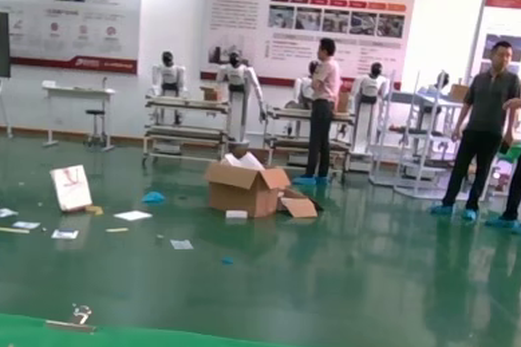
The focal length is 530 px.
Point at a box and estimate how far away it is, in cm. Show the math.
Pixel: (237, 188)
Edge pixels: (209, 187), (277, 193)
Apparent size = sqrt((277 - 209)^2 + (193 - 187)^2) = 68 px
True size ≈ 58.4 cm
Distance = focal length * true size / apparent size = 530 * 58.4 / 68 = 455.2 cm
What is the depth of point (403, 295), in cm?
293.0
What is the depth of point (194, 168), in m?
6.24
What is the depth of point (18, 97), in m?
6.52
